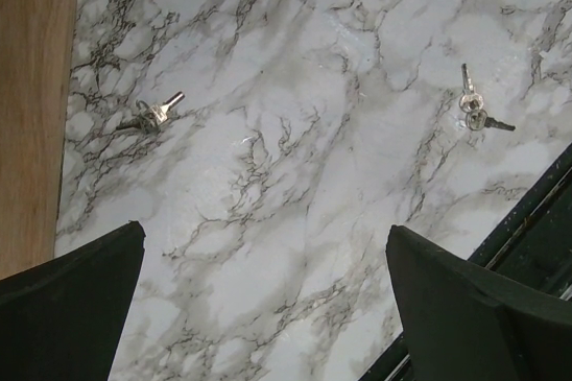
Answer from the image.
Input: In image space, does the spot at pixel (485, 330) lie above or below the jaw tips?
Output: below
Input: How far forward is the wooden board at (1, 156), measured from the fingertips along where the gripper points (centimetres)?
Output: 18.0 centimetres
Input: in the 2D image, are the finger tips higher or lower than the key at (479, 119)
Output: lower
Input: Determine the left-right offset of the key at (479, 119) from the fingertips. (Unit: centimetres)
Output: right: 18.7 centimetres
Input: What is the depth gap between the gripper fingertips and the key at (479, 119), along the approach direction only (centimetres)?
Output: 20.1 centimetres
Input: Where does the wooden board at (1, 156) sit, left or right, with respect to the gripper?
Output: left
